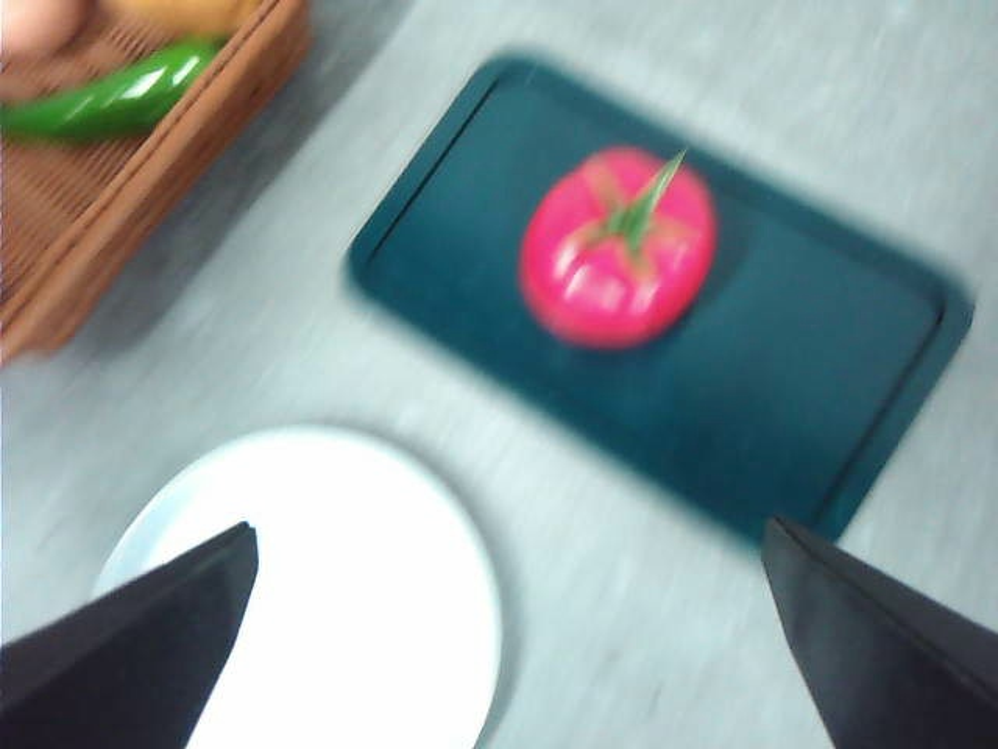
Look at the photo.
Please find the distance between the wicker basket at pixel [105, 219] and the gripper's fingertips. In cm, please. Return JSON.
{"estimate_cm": 27.2}
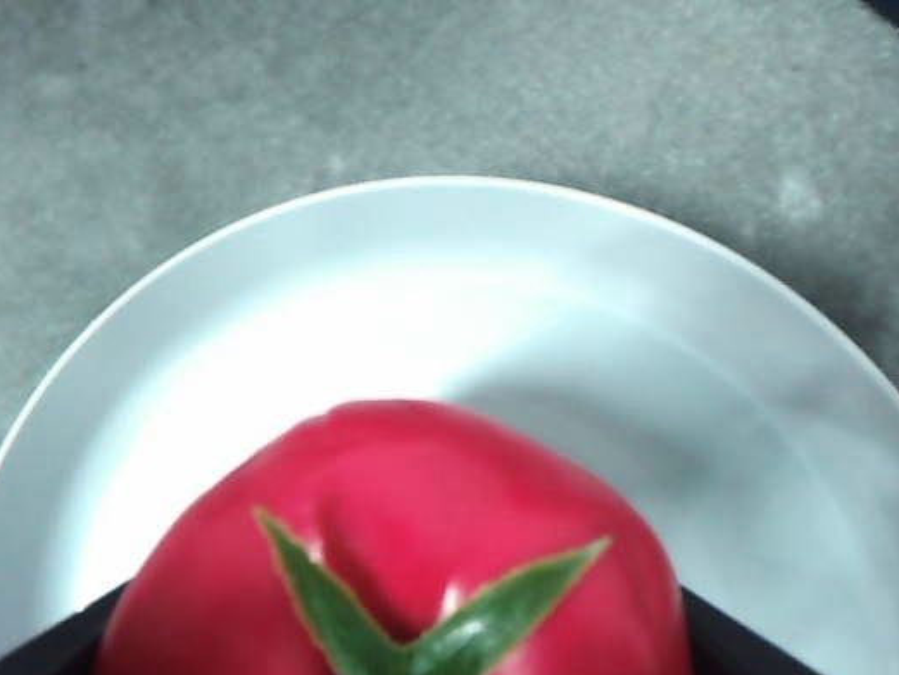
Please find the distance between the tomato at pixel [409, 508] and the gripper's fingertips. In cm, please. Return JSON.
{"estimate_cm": 4.3}
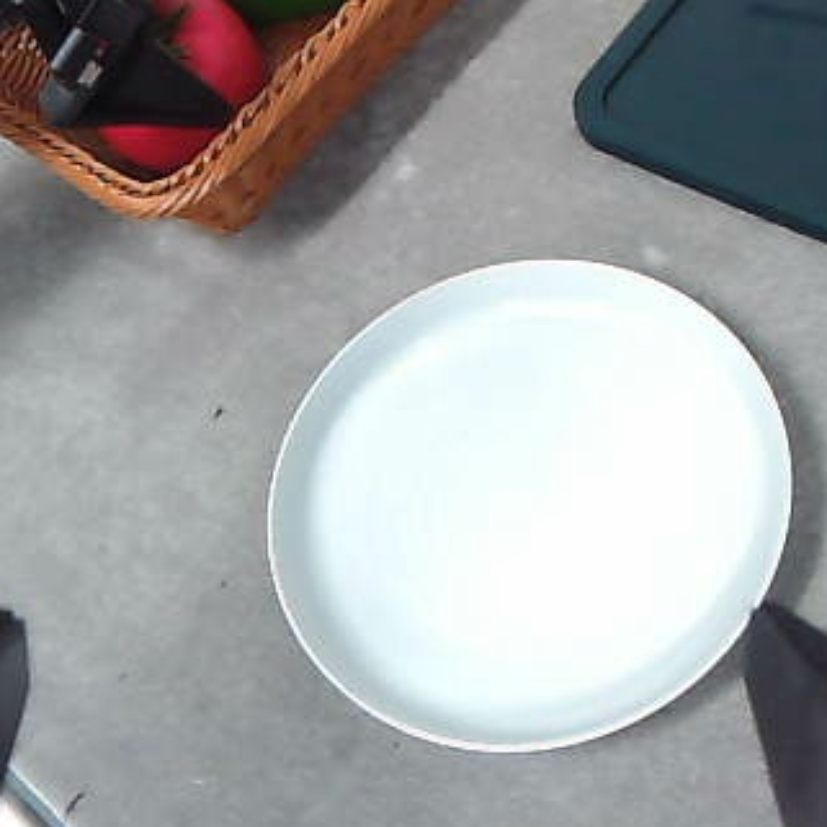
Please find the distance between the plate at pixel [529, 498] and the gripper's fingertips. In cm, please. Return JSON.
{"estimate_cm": 29.8}
